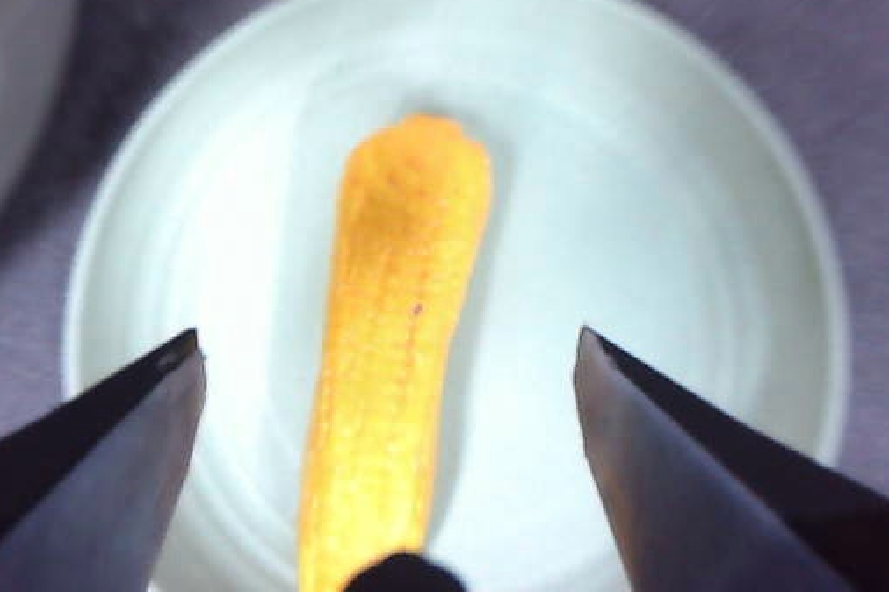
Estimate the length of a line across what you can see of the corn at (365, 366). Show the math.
Physical span ≈ 3.1 cm
Edges: (320, 360), (443, 377)
Span in pixels = √((443 - 320)² + (377 - 360)²) = 124 px
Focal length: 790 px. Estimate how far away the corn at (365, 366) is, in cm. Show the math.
Depth = focal length × physical span / span in pixels = 790 × 3.1 / 124 = 19.8 cm
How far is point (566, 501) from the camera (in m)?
0.23
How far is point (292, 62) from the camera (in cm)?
22.0
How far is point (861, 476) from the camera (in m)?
0.23
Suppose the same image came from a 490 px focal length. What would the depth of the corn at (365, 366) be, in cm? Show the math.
Depth = focal length × physical span / span in pixels = 490 × 3.1 / 124 = 12.2 cm
